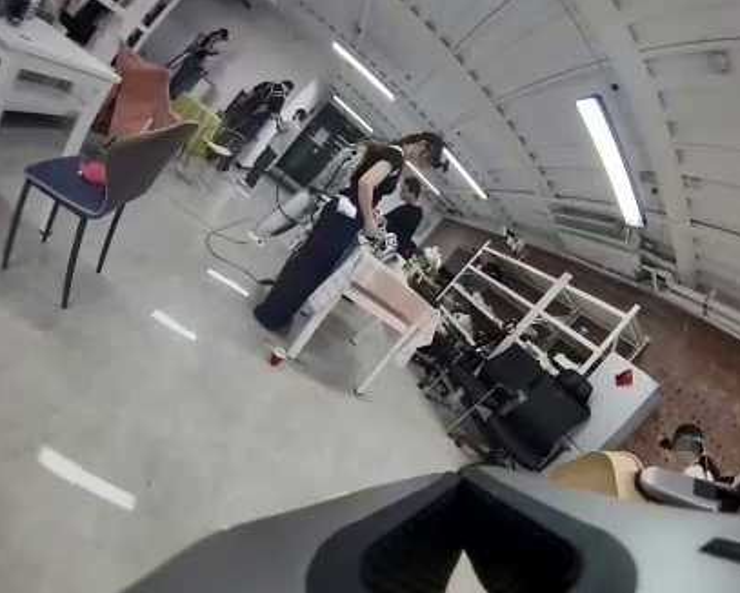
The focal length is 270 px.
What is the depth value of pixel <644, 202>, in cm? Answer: about 177.0 centimetres
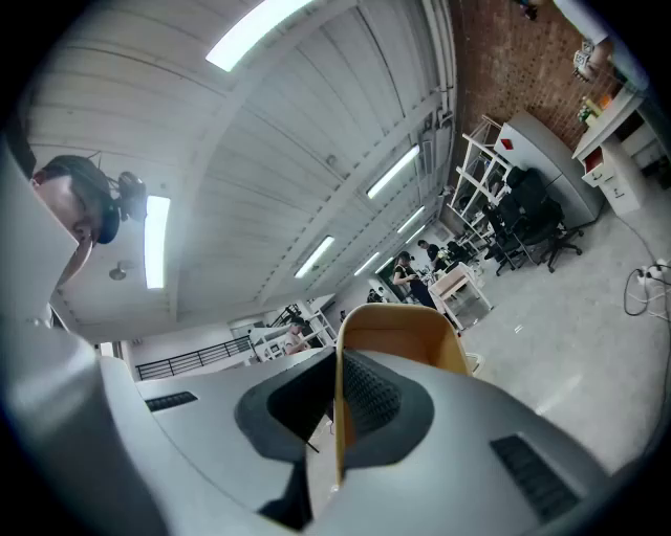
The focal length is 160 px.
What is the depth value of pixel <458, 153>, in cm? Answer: about 261.4 centimetres
